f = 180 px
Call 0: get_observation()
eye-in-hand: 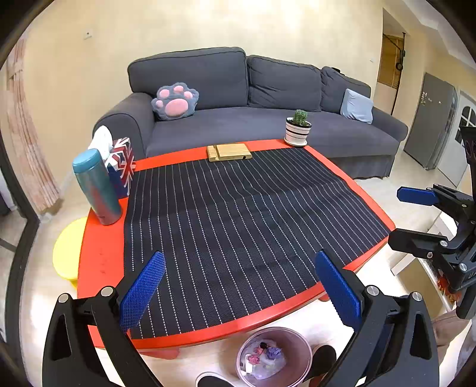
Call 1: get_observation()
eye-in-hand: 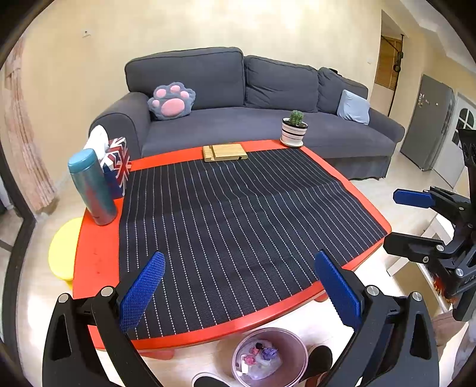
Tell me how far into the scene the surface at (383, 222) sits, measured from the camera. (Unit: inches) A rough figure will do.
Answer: 15 in
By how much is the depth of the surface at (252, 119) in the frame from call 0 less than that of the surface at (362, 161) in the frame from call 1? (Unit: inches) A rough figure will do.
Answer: 11 in
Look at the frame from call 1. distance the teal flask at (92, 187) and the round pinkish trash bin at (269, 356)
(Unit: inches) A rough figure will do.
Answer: 27 in
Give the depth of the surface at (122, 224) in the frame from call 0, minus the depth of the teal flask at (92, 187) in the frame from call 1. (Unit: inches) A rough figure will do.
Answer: 3 in
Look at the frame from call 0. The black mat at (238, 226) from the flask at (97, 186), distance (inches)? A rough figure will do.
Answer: 11 in
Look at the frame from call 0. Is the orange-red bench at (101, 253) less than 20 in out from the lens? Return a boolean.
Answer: true
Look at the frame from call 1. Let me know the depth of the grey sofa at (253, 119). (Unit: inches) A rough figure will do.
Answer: 38 in
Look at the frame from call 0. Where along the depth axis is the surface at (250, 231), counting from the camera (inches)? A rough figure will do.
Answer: 13 in
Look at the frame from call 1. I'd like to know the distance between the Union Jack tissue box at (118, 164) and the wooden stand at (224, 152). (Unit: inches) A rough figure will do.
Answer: 12 in
